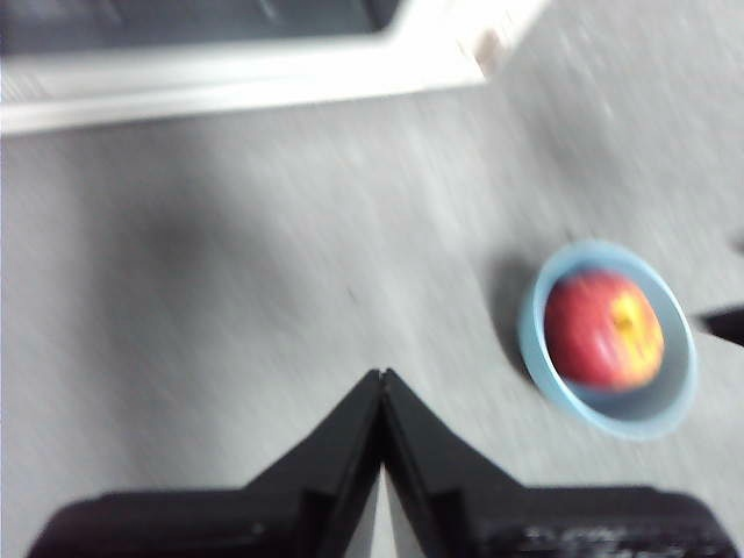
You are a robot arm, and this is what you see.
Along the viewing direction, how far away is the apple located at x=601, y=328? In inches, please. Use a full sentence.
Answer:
Measured from the camera, the apple located at x=601, y=328 is 13.3 in away.
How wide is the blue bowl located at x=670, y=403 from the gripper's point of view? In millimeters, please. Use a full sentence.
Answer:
From the image, the width of the blue bowl located at x=670, y=403 is estimated at 124 mm.
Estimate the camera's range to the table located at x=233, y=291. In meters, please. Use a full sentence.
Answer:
Looking through the camera, the table located at x=233, y=291 is about 0.335 m away.
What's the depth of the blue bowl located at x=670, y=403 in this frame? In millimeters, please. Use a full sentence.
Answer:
Looking through the camera, the blue bowl located at x=670, y=403 is about 342 mm away.
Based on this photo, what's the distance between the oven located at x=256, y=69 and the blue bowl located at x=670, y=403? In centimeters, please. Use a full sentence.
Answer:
Between the oven located at x=256, y=69 and the blue bowl located at x=670, y=403, the distance is 33.6 cm.
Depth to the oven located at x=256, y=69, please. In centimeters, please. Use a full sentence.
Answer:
The range from the camera to the oven located at x=256, y=69 is 32.5 cm.
